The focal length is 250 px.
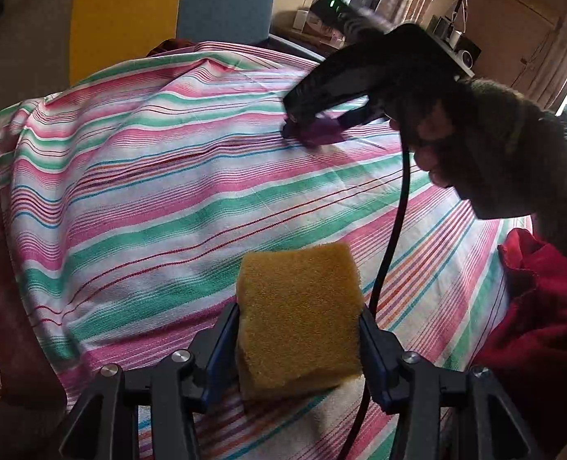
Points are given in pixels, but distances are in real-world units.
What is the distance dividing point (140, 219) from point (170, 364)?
10.6cm

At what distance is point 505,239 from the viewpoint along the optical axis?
260 millimetres

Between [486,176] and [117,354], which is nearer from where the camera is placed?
[117,354]

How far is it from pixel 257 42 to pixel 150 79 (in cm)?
72.8

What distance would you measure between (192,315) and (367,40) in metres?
0.19

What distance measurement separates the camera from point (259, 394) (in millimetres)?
92

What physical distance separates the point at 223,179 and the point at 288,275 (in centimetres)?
10.5

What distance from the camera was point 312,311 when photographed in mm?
106

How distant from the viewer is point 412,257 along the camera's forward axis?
18.5 cm

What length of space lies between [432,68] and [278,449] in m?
0.21

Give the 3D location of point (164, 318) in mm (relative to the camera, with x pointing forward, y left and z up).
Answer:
(110, 60, -43)

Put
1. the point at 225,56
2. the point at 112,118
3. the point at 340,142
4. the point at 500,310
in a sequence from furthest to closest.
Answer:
the point at 225,56
the point at 340,142
the point at 112,118
the point at 500,310

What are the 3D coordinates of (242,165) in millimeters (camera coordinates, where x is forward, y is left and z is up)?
(204, 35, 53)

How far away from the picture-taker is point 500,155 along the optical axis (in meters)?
0.10

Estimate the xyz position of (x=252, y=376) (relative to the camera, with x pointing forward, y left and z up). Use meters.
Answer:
(0.091, 0.014, -0.060)

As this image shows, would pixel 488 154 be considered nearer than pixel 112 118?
Yes

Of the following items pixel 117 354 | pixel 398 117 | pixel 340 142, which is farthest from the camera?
pixel 340 142

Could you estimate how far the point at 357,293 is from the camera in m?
0.11

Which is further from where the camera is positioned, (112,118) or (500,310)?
(112,118)

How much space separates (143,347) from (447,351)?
0.19m

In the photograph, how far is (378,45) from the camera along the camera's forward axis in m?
0.12

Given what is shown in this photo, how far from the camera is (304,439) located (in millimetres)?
88

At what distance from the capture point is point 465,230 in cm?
23.6
